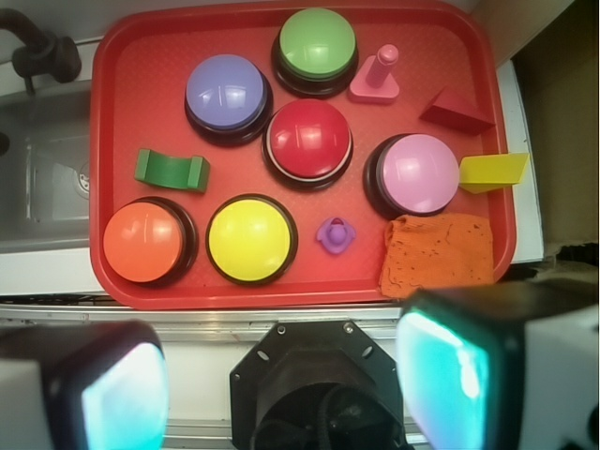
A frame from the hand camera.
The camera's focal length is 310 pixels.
Width-wise, the green arch block at pixel [172, 170] comes in at 29 millimetres.
A grasp on the yellow button at pixel [250, 236] requires a jaw opening of about 79 millimetres.
Relative to the camera, the orange cloth at pixel [439, 254] sits at a depth of 274 millimetres.
As the crow flies, the green arch block at pixel [172, 170] to the red tray at pixel [121, 112] is 90 millimetres.
